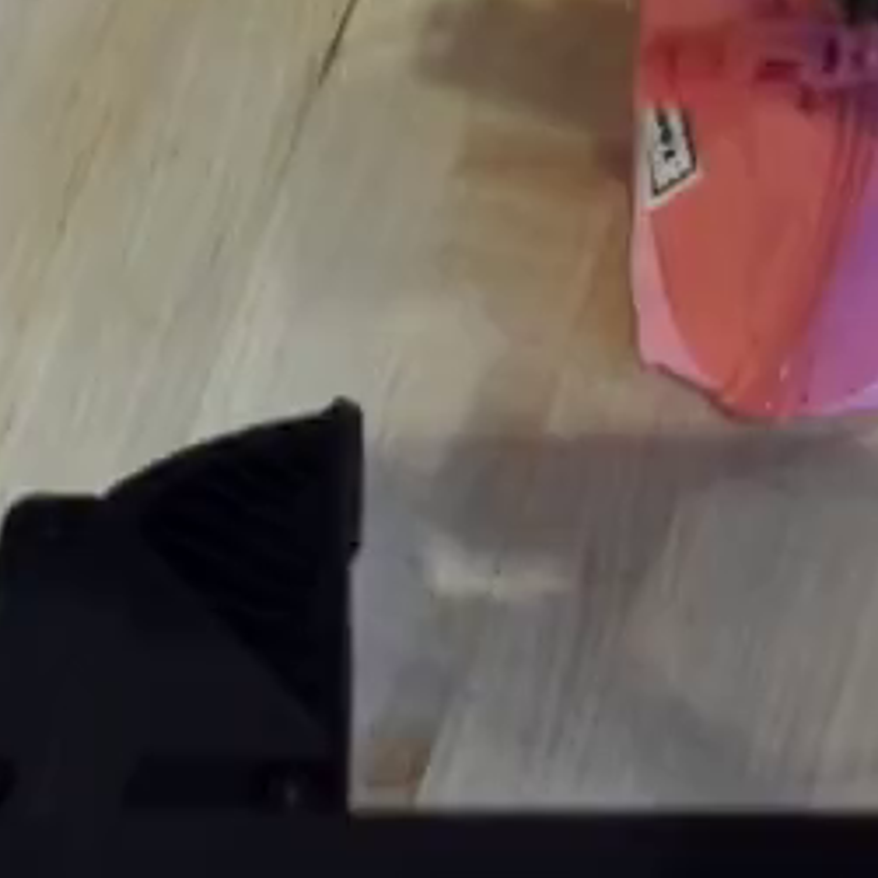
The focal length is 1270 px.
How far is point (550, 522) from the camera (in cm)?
33.4
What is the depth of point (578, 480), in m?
0.334
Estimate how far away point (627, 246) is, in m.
0.343
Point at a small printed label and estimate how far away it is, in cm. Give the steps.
Pixel: (673, 166)
Edge pixels: (664, 105), (674, 192)
Size in pixels = √((674 − 664)² + (192 − 105)²) = 88 px
Real size ≈ 2.0 cm
Depth = focal length × real size / size in pixels = 1270 × 2.0 / 88 = 28.9 cm
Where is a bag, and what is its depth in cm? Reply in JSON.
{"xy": [858, 152], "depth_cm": 25.1}
